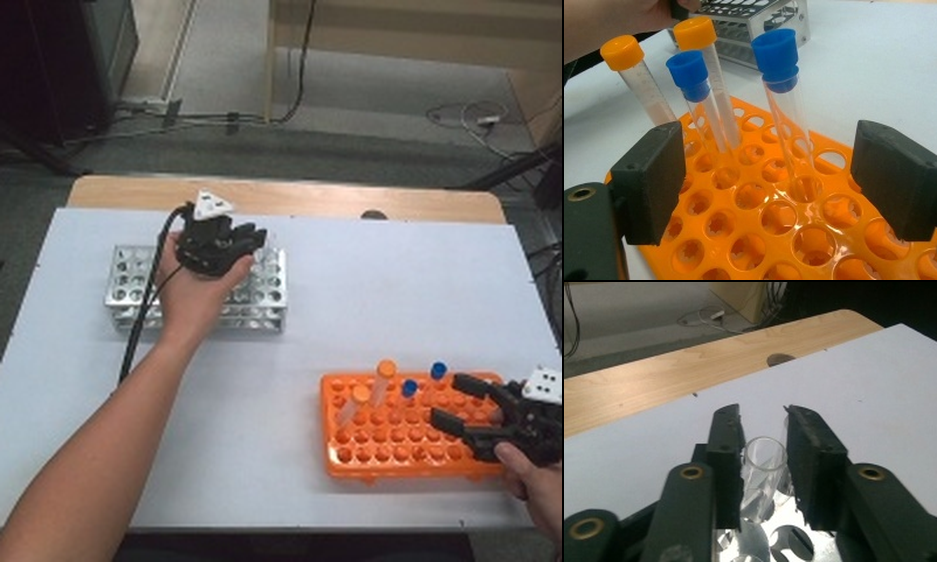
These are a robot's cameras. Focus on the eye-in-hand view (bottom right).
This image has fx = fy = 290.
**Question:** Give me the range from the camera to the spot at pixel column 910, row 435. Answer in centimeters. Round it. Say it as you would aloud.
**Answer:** Thirty centimetres.

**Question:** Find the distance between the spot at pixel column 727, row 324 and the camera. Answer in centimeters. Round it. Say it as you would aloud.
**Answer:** One hundred eighty-one centimetres.

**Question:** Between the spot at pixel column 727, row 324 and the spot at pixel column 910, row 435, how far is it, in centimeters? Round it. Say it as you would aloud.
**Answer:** One hundred sixty-seven centimetres.

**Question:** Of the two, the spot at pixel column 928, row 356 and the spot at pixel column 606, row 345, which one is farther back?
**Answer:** The spot at pixel column 606, row 345.

